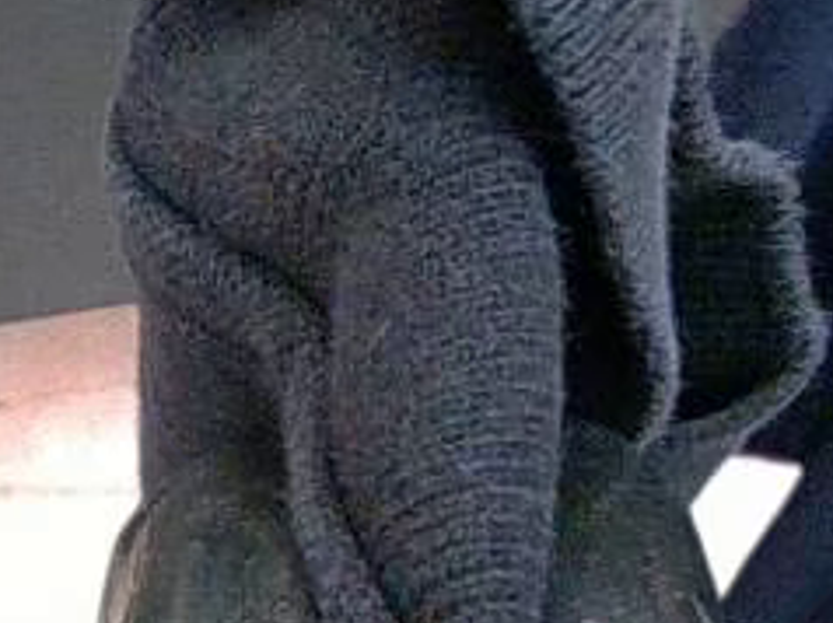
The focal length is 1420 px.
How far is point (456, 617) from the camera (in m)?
0.063
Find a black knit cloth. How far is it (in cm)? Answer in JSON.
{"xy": [439, 211], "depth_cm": 7.4}
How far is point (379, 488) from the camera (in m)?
0.067
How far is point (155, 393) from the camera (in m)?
0.105
